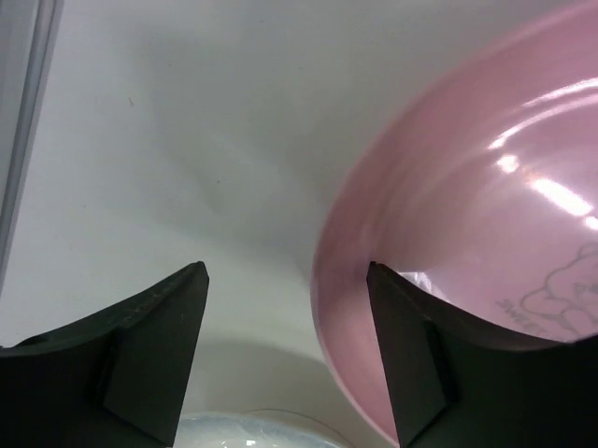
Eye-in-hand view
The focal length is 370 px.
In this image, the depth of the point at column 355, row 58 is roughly 0.12 meters.
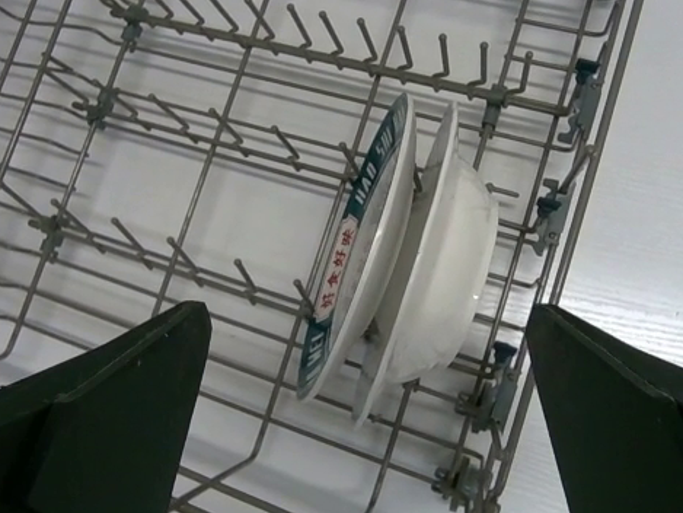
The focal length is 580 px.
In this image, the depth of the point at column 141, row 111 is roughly 0.48 meters.
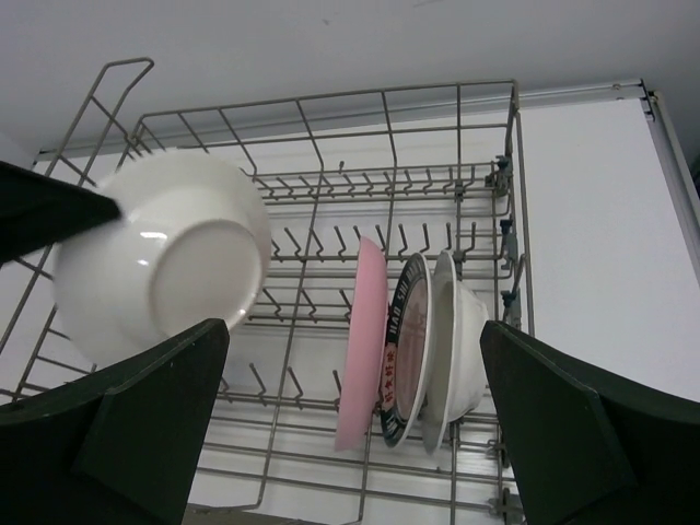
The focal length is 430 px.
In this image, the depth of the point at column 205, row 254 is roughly 0.30 meters.
